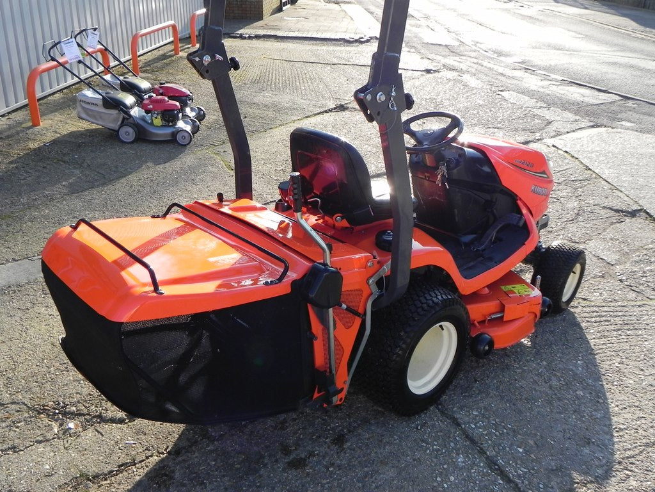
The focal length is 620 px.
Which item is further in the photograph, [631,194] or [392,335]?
[631,194]

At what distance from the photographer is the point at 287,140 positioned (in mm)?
6863

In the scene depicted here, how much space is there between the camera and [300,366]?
2.46m

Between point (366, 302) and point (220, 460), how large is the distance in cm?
93

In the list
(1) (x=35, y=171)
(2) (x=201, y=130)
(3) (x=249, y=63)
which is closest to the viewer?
(1) (x=35, y=171)

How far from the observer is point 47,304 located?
3740 mm

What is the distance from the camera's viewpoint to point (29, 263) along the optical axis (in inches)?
166

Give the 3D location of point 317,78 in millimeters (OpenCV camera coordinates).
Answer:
(-152, -2559, 9484)

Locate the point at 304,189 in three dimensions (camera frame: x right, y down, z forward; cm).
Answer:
(-11, -27, 300)

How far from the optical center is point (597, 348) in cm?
359

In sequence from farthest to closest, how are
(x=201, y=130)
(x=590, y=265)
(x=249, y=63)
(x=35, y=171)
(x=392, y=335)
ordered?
1. (x=249, y=63)
2. (x=201, y=130)
3. (x=35, y=171)
4. (x=590, y=265)
5. (x=392, y=335)

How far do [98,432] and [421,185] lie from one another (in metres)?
2.18

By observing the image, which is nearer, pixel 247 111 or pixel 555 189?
pixel 555 189

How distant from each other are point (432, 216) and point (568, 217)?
2.10 metres

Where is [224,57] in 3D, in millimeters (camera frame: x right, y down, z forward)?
(-509, -925, 3053)

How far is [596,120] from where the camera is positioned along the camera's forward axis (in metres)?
8.04

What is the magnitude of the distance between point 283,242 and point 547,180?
80.3 inches

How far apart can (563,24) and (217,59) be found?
15520 millimetres

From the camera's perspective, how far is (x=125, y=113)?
6.43 metres

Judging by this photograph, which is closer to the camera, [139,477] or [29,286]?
[139,477]

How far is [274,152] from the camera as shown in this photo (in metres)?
6.53

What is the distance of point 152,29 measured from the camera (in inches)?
355

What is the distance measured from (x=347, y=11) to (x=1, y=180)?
13.7 m
